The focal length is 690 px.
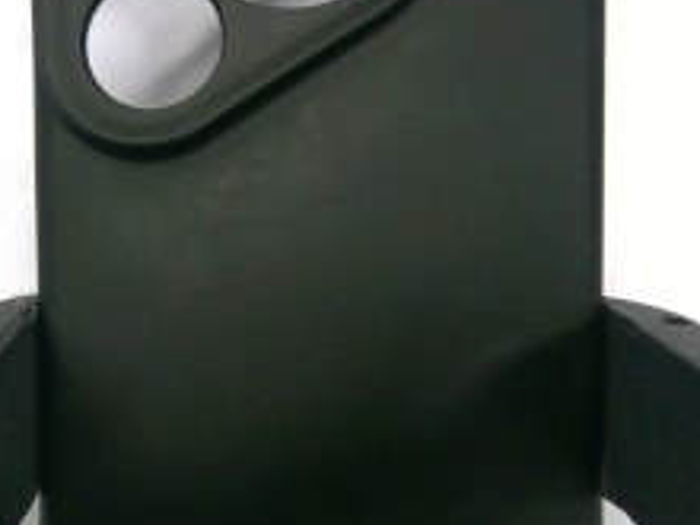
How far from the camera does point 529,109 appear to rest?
0.09 meters

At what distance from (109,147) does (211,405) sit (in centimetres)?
3.3

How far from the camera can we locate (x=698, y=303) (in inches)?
5.05

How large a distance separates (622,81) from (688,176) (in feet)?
0.07

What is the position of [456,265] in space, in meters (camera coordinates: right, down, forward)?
(0.013, 0.000, 0.086)

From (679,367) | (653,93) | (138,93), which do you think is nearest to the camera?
(679,367)

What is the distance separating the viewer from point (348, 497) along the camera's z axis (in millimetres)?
85

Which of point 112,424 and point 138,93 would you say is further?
point 138,93

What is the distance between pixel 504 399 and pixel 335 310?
23mm

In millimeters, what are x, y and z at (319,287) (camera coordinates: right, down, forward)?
(-4, 3, 84)

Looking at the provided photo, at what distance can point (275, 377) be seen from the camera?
0.274ft

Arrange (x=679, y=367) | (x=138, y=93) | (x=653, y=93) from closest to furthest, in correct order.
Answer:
(x=679, y=367)
(x=138, y=93)
(x=653, y=93)

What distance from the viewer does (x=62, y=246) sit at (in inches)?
3.11

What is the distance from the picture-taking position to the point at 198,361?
82 mm

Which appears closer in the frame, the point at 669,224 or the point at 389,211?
the point at 389,211

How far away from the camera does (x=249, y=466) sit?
0.274ft

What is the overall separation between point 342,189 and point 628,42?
7.9cm

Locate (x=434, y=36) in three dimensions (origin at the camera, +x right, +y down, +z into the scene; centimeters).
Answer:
(1.0, -2.7, 8.6)

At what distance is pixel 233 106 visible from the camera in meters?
0.08

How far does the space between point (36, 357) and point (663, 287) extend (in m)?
0.10

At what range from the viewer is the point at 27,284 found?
4.31 inches

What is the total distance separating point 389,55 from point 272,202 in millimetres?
23
